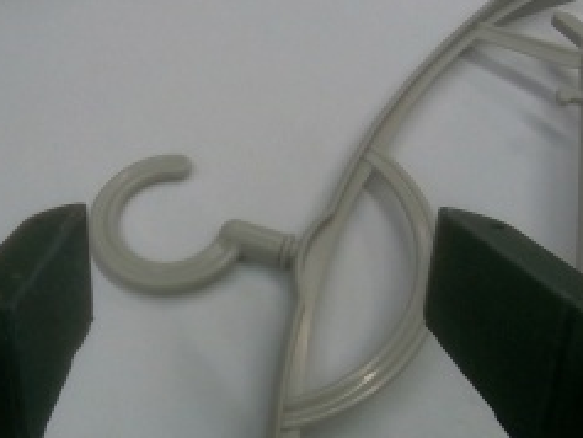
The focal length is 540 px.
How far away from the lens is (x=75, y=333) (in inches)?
3.49

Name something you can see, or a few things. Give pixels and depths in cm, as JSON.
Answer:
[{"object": "hook", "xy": [158, 264], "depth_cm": 19.5}]

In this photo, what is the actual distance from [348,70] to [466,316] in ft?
0.654

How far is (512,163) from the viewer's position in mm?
249

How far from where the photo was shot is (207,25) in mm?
280

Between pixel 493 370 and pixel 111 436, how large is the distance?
12.5 centimetres

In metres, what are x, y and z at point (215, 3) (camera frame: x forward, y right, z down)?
(0.291, -0.043, -0.120)

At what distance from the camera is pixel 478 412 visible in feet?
0.609

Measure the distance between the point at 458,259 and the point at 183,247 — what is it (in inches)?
5.10

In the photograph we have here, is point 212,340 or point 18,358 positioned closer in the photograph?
point 18,358

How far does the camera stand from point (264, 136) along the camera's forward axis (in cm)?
24.2

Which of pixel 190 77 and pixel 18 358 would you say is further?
pixel 190 77

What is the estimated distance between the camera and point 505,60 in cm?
28.8

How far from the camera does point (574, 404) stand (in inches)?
3.04

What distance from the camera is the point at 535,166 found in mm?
250

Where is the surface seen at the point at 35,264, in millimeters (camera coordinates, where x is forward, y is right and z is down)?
(74, -38, 7)

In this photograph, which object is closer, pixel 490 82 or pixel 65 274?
pixel 65 274

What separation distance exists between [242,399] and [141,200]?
8.9 centimetres
